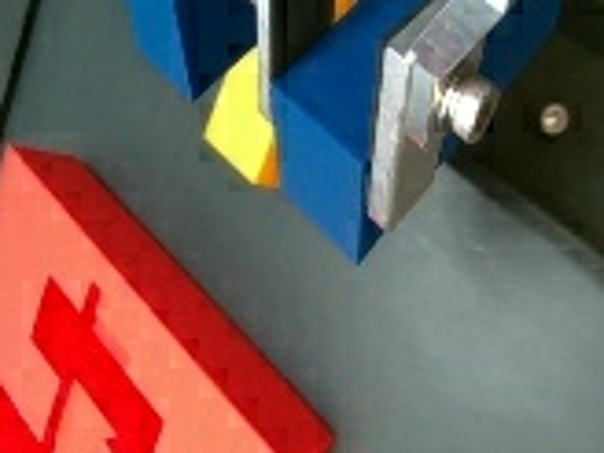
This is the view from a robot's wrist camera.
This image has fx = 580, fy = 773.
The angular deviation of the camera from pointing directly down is 30 deg.
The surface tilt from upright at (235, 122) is 89 deg.
